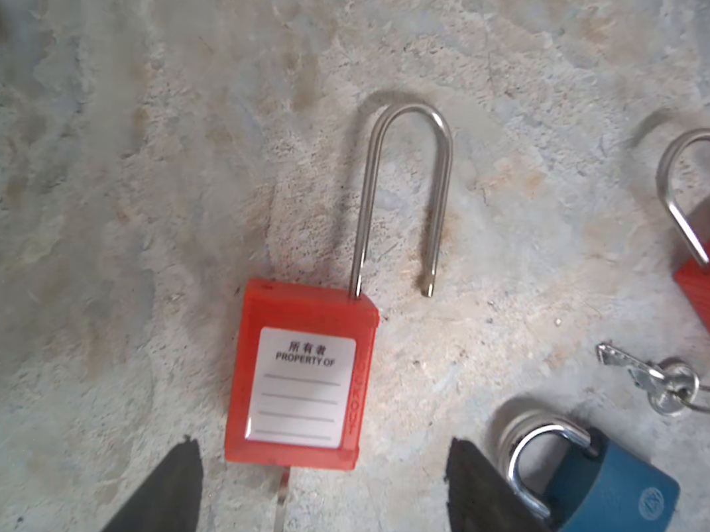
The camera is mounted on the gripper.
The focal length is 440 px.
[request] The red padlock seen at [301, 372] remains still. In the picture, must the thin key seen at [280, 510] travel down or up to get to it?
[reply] up
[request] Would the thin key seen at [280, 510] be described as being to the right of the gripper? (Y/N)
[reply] N
